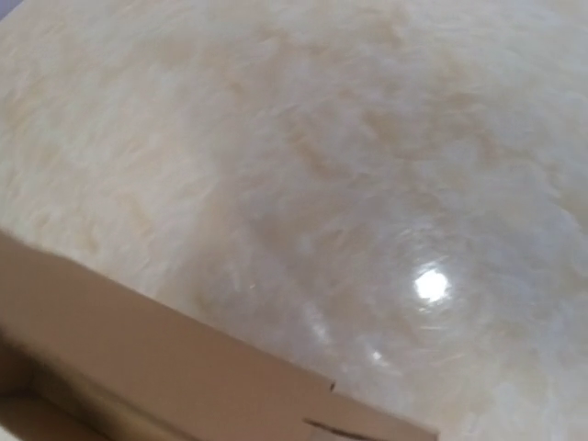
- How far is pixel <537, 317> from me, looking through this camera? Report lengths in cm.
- Roughly 25.4 cm
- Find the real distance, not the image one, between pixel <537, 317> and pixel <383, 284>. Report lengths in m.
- Roughly 0.096 m
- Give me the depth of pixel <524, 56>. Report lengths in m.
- Roughly 0.311 m
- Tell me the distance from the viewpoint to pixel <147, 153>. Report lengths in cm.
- Roughly 39.4 cm
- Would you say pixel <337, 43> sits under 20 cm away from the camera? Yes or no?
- No
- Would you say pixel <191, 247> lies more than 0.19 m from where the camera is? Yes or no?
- Yes
